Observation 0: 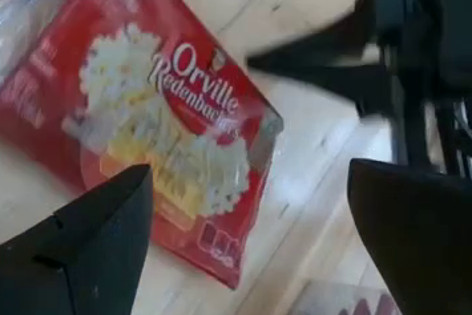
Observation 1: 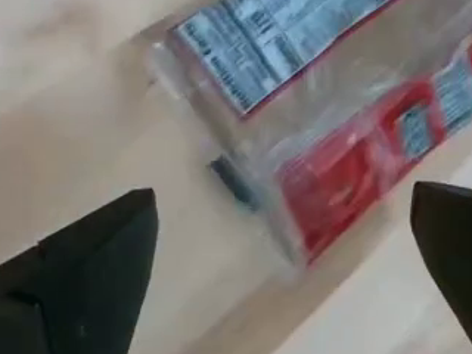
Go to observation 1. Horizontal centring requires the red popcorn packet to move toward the left.
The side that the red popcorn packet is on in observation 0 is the left.
